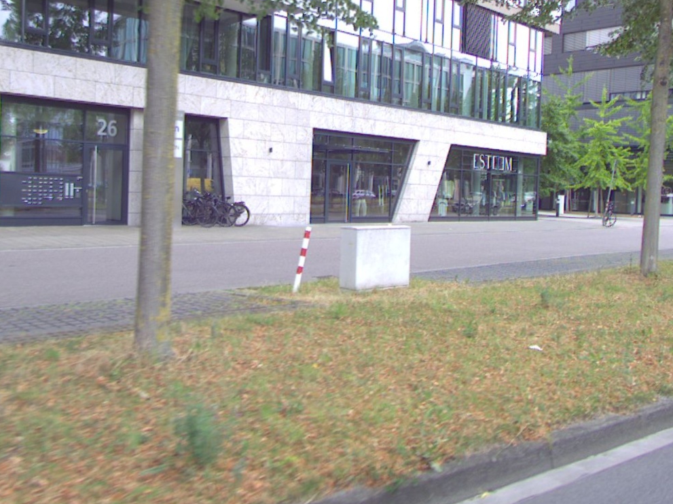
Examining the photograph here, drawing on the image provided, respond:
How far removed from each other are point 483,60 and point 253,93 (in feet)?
47.3

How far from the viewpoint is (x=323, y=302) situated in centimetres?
811

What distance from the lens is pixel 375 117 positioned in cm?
2658

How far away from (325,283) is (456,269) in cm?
360

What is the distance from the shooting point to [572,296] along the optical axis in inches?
371

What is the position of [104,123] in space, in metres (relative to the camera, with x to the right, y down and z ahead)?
(-6.72, -3.57, 18.75)

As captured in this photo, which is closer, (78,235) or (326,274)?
(326,274)

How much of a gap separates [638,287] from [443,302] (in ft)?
11.9

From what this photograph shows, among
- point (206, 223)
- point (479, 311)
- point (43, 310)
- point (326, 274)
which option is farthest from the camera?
point (206, 223)

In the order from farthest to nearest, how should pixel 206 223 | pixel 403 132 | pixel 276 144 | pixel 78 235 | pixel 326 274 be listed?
pixel 403 132
pixel 276 144
pixel 206 223
pixel 78 235
pixel 326 274

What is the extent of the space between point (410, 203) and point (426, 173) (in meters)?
1.63

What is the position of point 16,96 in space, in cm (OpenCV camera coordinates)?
(-846, -394, 1672)

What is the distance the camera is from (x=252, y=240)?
55.5 ft

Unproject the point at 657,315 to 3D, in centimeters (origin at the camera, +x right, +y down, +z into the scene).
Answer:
(350, 65, 806)

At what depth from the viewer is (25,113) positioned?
1852cm

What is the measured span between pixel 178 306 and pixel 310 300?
160 centimetres

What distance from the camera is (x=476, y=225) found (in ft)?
87.1

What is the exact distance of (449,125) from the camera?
30.2 meters

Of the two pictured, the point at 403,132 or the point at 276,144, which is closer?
the point at 276,144

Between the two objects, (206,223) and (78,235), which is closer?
(78,235)

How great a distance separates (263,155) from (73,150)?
22.1ft

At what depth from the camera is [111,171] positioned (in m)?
20.1

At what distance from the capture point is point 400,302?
820cm
